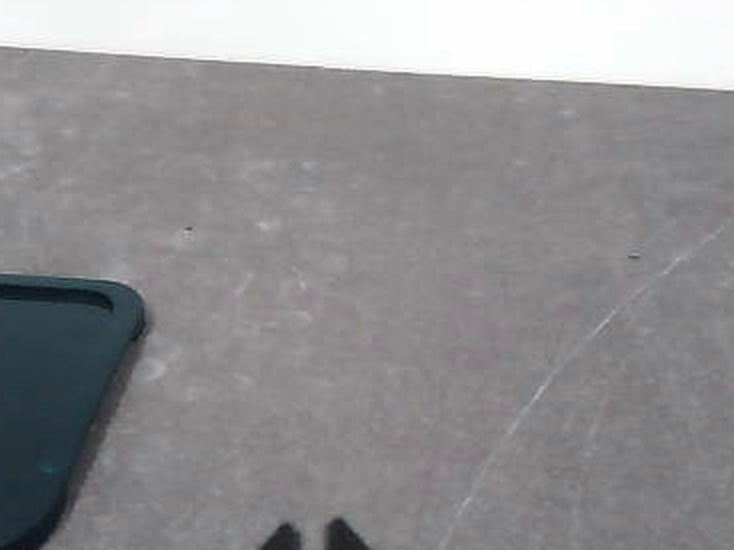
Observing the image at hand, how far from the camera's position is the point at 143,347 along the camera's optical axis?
36.2 centimetres

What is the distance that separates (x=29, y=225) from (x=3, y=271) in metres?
0.048

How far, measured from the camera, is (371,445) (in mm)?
319

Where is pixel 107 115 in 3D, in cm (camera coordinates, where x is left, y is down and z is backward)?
(17.0, -10.4, -58.8)

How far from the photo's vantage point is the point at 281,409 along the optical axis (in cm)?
33.4

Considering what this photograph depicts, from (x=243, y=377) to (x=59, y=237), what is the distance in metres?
0.149

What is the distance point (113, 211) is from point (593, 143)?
0.311 meters

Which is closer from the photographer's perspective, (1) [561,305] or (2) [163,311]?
(2) [163,311]

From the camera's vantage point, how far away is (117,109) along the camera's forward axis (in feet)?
1.969

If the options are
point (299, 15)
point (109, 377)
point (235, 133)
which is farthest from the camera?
point (299, 15)

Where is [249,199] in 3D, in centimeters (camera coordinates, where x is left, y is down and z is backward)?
(6.4, -4.2, -49.2)

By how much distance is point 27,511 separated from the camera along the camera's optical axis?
0.269 meters

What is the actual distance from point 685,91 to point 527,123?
155mm

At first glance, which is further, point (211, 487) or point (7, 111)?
point (7, 111)

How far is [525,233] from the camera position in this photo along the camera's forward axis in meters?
0.477

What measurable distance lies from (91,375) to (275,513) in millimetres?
98

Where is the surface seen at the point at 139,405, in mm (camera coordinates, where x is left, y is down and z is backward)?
(85, 48, -329)

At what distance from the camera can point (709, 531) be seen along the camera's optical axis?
0.970ft

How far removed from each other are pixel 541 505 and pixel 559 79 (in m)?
0.476

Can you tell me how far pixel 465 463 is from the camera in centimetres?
31.5

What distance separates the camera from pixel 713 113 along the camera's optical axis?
66.3cm

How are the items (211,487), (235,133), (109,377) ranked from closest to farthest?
1. (211,487)
2. (109,377)
3. (235,133)

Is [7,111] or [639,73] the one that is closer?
[7,111]
